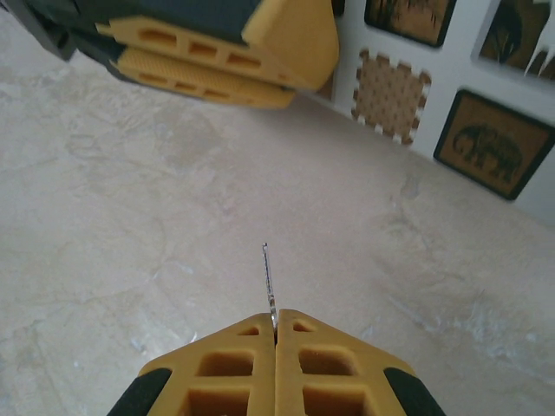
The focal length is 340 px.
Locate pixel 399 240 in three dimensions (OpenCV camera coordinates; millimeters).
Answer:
(62, 17, 171)

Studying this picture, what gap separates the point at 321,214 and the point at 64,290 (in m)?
0.165

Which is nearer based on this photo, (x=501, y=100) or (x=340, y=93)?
(x=501, y=100)

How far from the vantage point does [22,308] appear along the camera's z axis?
212 mm

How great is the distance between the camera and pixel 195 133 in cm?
24.3

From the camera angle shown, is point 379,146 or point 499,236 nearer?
point 499,236

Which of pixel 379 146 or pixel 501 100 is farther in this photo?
pixel 379 146

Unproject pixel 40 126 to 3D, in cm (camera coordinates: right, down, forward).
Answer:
(-20.6, -7.0, 29.7)

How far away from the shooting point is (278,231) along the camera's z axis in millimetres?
191

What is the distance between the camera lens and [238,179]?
8.43 inches

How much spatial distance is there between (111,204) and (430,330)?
207mm

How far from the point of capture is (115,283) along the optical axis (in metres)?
0.203

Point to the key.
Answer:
(270,277)

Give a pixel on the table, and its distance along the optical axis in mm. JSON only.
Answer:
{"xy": [131, 225], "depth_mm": 220}

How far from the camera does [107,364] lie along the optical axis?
18.1cm

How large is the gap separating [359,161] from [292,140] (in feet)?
0.148

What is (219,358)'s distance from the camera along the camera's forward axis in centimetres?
7.3

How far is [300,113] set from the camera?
22.6 cm

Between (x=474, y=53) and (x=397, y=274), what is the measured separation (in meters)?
0.104
